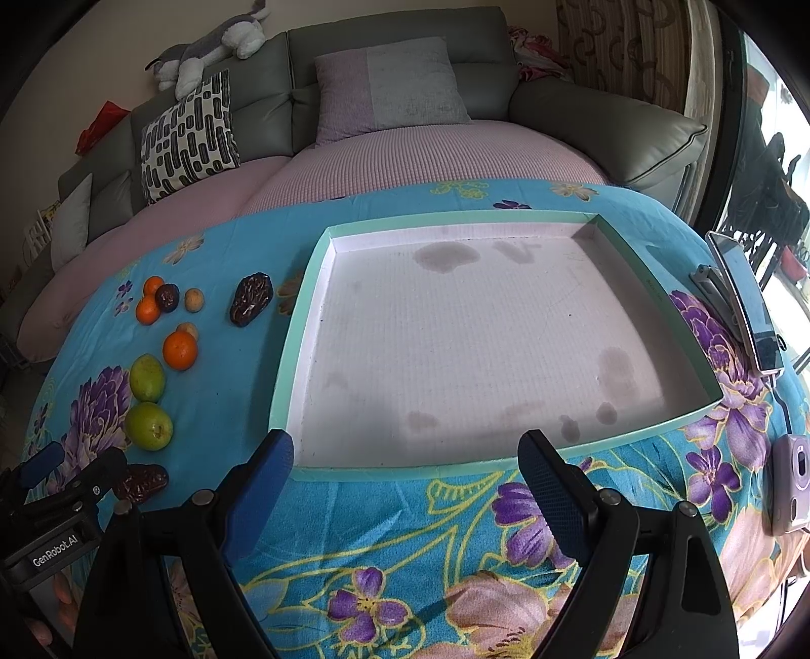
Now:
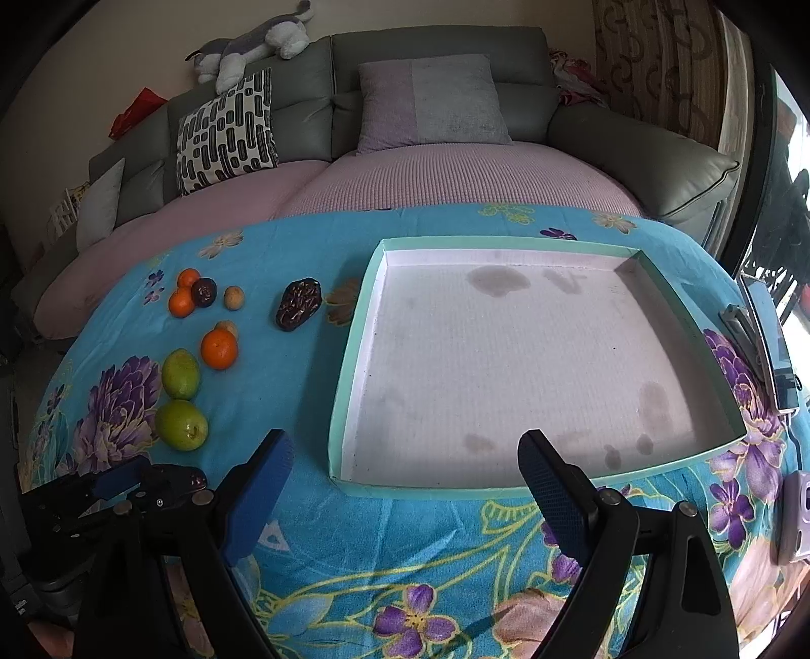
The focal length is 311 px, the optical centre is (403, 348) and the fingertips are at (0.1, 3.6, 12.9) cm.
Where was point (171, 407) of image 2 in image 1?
[138, 410]
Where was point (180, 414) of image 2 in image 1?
[146, 415]
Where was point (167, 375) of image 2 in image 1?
[134, 380]
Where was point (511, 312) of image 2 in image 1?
[458, 286]
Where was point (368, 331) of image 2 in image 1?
[313, 319]
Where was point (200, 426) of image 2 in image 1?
[164, 425]
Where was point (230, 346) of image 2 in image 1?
[189, 347]
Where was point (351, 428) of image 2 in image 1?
[296, 414]
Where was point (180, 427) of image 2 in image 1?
[146, 428]
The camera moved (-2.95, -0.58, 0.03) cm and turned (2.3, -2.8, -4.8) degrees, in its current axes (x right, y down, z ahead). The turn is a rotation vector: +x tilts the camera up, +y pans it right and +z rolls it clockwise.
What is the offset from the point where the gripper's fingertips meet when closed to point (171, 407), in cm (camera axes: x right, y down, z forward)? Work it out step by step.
Same point in image 1: (138, 410)
Lens distortion: too large to triangulate
Estimated depth ≈ 18.2 cm
Right of the camera ≈ -17.3 cm
Down from the camera ≈ 4.4 cm
From the fingertips = (right, down, depth) − fingertips = (-17.3, 4.4, 18.2) − (0.1, 3.6, 12.9) = (-17.4, 0.8, 5.3) cm
Between the fingers? no
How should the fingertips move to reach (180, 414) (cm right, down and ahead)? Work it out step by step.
Same point in image 1: (146, 415)
Lens distortion: too large to triangulate
Estimated depth ≈ 17.9 cm
Right of the camera ≈ -16.1 cm
Down from the camera ≈ 4.8 cm
From the fingertips = (right, down, depth) − fingertips = (-16.1, 4.8, 17.9) − (0.1, 3.6, 12.9) = (-16.2, 1.2, 5.0) cm
Between the fingers? no
